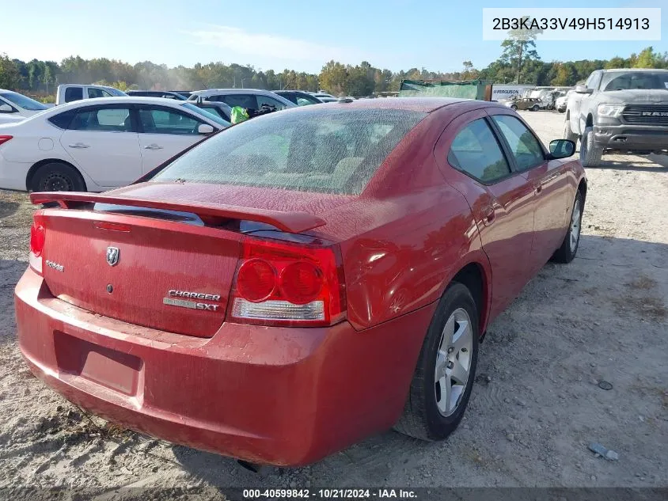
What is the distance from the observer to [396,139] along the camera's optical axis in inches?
108

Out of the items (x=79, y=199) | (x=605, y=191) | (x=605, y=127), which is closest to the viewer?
(x=79, y=199)

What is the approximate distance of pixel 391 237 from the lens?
2207 mm

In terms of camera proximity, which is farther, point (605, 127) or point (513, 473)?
point (605, 127)

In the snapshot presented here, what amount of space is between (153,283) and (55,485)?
1064 mm

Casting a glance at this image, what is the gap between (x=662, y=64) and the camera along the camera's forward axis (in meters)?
68.8

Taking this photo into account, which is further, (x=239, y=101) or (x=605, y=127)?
(x=239, y=101)

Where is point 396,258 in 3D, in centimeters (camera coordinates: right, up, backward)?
(25, -3, -219)

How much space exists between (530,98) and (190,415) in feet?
157

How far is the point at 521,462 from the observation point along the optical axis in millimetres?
2536

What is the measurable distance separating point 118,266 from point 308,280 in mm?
773

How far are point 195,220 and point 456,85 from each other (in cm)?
2466

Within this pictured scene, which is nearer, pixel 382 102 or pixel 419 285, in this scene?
pixel 419 285

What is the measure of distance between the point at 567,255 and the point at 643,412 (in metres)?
2.51

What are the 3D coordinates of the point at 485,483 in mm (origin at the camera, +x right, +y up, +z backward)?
(652, -1001, -2409)

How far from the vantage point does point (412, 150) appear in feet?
8.70

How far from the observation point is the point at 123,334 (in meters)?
2.08

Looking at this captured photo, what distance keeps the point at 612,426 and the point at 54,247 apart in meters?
2.78

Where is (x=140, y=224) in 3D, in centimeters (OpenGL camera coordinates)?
(-72, 10, -207)

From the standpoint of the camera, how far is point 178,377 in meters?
1.95

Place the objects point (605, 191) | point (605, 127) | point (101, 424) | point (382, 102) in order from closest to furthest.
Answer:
1. point (101, 424)
2. point (382, 102)
3. point (605, 191)
4. point (605, 127)

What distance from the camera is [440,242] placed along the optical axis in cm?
246

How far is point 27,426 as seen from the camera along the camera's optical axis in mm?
2771
